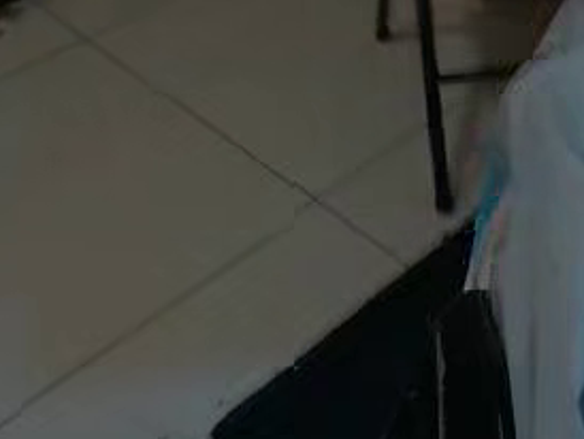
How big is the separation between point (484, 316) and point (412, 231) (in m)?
1.094

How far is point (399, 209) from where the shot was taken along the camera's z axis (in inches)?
47.14

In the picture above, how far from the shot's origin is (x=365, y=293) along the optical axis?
109.9cm

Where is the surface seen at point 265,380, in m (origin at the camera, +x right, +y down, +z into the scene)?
(-0.027, 0.184, 1.023)

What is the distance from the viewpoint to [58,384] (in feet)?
3.462

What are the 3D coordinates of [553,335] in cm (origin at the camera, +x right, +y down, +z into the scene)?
(2.2, 1.0, 7.1)

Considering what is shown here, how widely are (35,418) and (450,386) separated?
3.341 ft

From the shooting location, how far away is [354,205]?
1.210 metres

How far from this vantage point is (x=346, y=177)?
1.248 m

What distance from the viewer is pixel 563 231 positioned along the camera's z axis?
7.6 cm

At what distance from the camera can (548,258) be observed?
0.250 feet

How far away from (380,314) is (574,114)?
0.994 meters

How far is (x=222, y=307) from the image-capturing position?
1.105m

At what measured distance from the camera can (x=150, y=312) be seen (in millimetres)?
1111

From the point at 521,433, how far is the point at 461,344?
1.2cm

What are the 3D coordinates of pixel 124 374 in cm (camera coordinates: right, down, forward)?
(-18.8, 17.8, 105.4)
